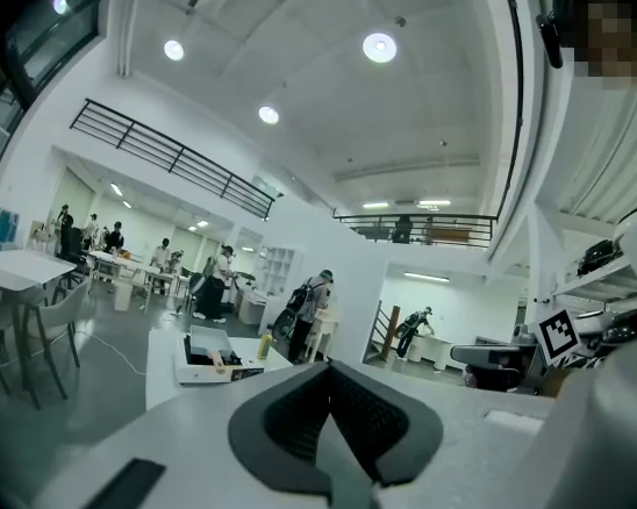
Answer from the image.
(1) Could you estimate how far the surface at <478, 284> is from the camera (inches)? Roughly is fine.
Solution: The camera is 139 inches from the surface at <478, 284>.
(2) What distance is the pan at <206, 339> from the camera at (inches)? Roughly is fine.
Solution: 26 inches.
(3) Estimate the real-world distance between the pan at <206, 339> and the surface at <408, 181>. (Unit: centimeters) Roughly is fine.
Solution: It's about 734 centimeters.
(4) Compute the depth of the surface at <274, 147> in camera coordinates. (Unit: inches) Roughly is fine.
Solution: 212 inches from the camera.
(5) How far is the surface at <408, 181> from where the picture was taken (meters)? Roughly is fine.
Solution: 6.03 meters, roughly.
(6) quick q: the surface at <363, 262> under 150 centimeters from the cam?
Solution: No
